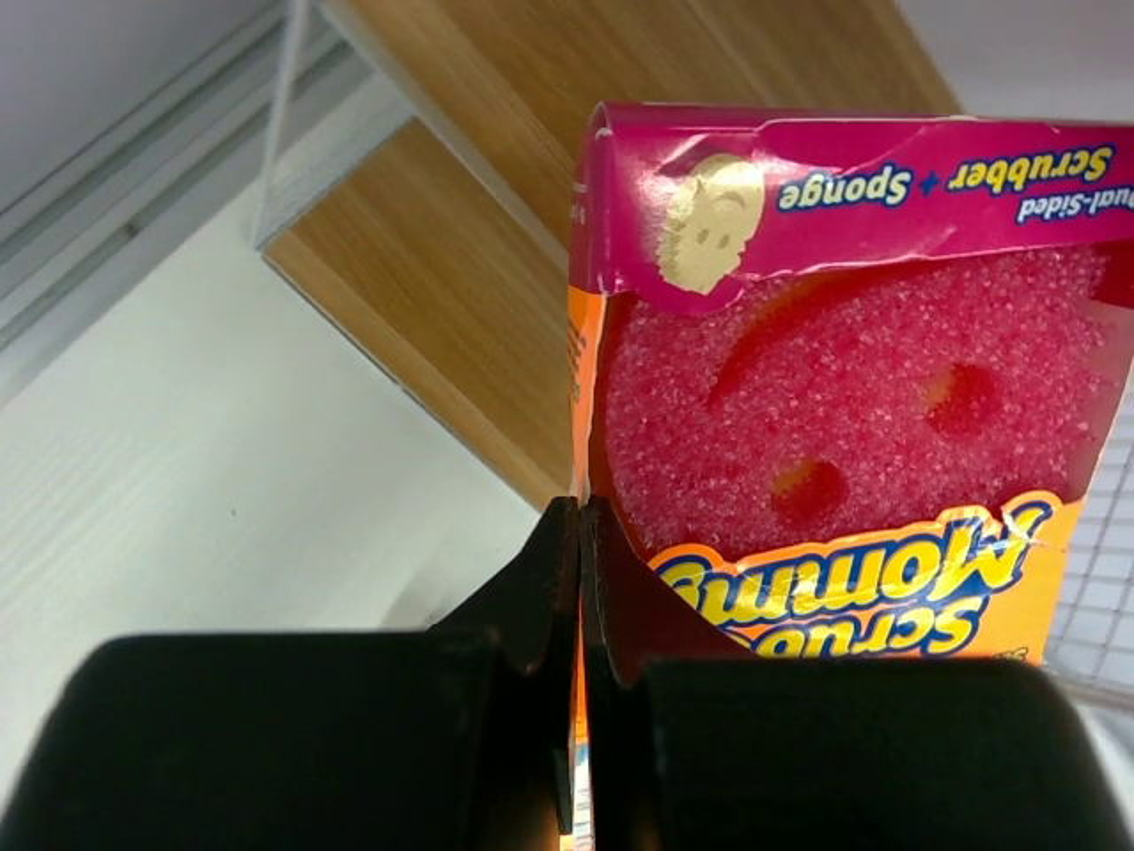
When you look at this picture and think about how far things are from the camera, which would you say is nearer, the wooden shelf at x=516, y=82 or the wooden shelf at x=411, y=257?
the wooden shelf at x=516, y=82
